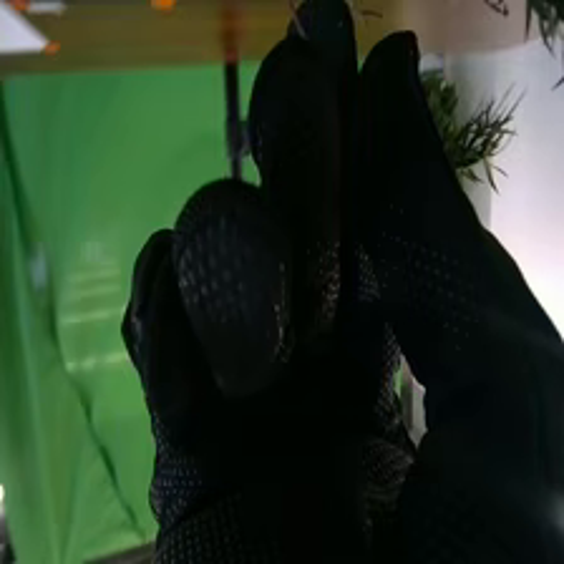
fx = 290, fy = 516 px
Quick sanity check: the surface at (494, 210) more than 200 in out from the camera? nope
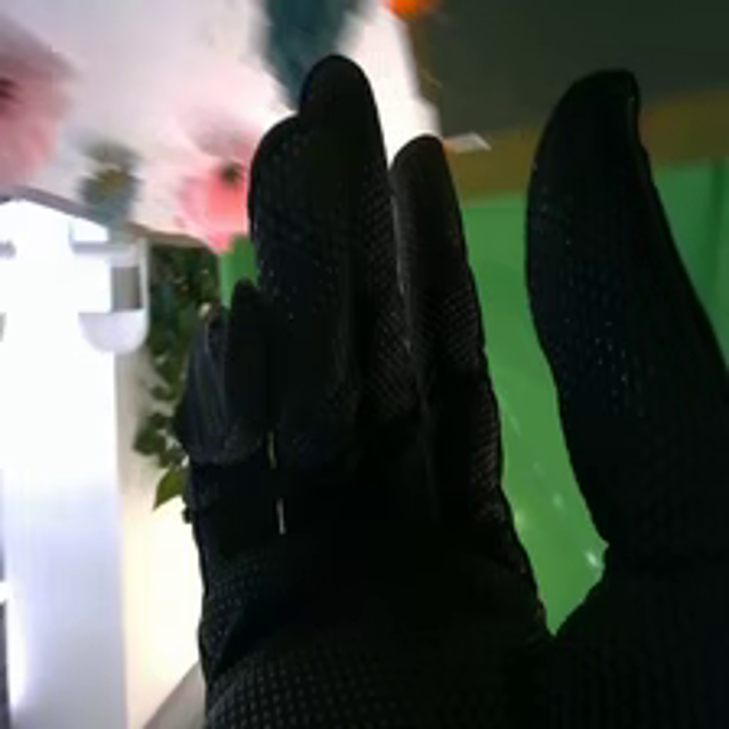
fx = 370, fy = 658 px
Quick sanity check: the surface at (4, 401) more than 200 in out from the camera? nope
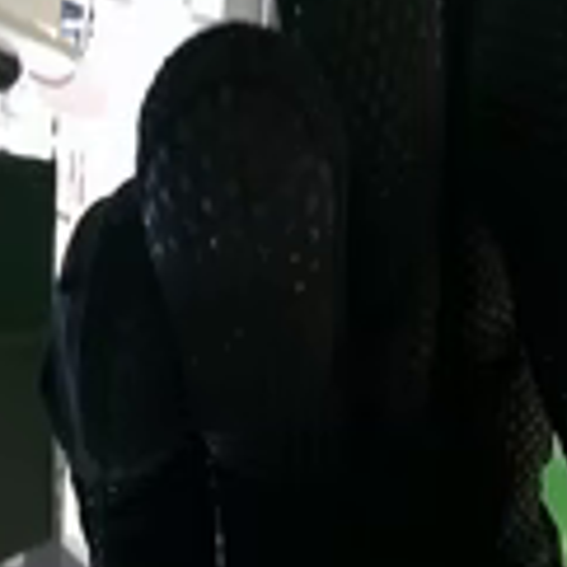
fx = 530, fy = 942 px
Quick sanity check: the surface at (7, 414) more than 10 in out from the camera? yep
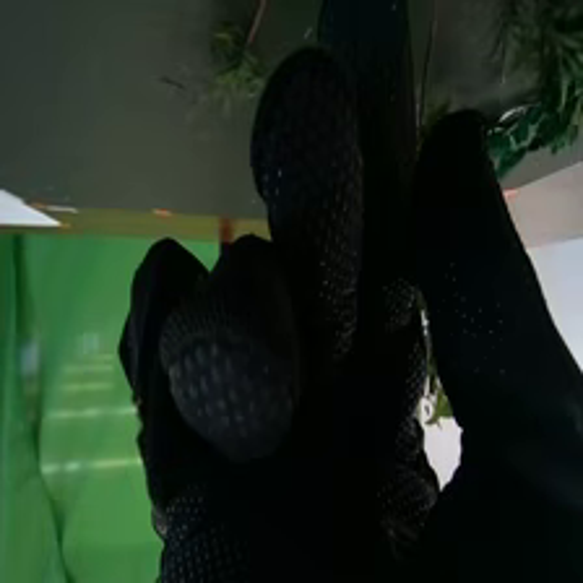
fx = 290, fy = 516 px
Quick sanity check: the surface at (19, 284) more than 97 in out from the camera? nope
